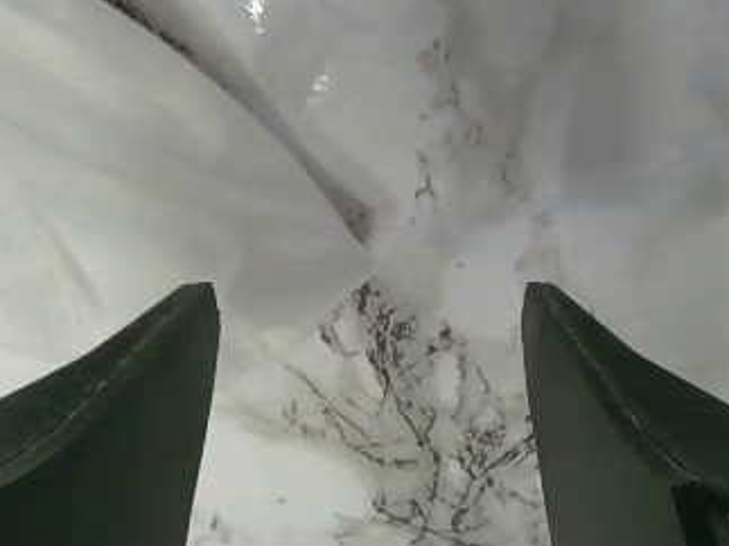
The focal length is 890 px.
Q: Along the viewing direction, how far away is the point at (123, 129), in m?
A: around 0.161 metres
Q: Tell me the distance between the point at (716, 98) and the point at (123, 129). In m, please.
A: around 0.105 metres
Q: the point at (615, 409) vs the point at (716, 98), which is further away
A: the point at (716, 98)
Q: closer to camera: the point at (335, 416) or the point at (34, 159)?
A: the point at (34, 159)
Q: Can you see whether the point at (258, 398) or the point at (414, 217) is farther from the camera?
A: the point at (258, 398)
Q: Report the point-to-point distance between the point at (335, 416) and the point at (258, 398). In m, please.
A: around 0.019 metres
